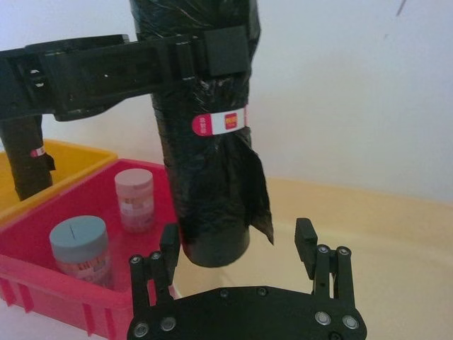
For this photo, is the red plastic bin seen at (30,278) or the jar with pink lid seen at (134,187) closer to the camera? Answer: The red plastic bin
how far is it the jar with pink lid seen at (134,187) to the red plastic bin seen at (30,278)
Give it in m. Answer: 0.152 meters
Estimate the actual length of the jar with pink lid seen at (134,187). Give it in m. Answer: 0.089 meters
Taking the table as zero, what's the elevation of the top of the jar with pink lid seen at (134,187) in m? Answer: 0.082 meters
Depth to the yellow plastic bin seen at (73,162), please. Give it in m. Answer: 0.502 meters
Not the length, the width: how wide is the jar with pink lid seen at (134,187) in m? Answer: 0.045 meters
